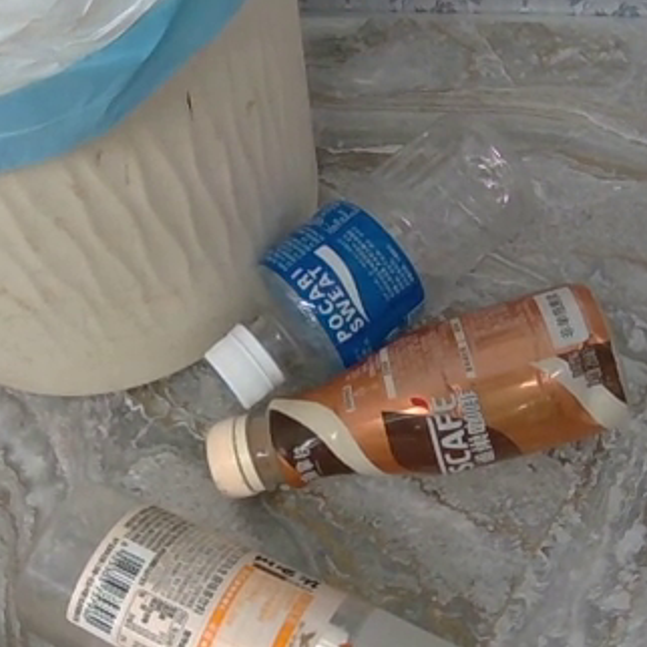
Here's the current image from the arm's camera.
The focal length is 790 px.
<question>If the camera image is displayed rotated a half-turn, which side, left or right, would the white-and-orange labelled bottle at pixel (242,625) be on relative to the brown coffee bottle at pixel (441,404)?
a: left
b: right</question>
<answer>b: right</answer>
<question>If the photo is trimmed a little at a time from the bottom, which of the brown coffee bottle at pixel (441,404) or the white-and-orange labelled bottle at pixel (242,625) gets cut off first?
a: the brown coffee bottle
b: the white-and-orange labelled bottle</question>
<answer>b: the white-and-orange labelled bottle</answer>
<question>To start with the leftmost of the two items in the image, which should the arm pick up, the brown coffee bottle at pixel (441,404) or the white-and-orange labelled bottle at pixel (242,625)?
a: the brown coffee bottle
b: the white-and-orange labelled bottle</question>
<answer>b: the white-and-orange labelled bottle</answer>
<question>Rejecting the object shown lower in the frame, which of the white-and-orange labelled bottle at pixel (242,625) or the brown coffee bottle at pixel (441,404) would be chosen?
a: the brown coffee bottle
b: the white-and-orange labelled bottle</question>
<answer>a: the brown coffee bottle</answer>
